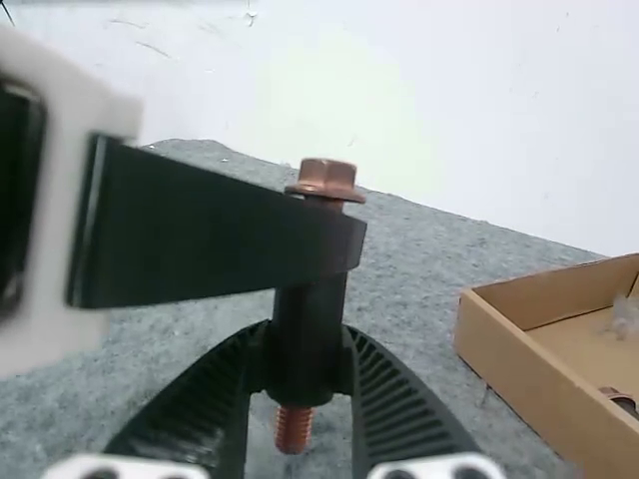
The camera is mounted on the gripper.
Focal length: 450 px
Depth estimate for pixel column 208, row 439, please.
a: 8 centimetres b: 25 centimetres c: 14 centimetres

a

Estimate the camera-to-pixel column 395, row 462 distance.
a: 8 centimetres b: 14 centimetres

a

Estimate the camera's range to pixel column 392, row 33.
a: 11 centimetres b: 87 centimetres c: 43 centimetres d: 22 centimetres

c

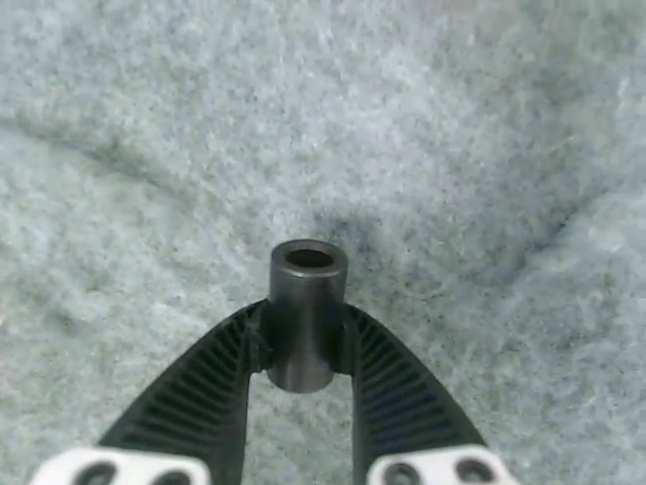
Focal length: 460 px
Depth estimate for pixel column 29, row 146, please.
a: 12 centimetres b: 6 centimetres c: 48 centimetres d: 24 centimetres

a

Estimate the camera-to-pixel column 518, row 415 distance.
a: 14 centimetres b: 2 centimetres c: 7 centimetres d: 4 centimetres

a

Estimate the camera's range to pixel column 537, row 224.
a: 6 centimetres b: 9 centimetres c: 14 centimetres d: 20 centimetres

c

